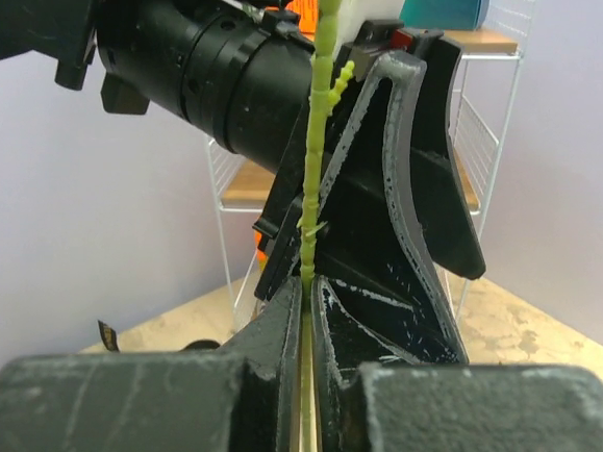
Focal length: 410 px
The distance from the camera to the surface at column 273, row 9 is 173 mm.
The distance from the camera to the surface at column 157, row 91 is 182 mm.
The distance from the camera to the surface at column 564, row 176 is 543 mm.
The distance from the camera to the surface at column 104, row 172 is 565 mm.
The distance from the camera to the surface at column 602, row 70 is 466 mm.
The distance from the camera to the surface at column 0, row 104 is 470 mm.
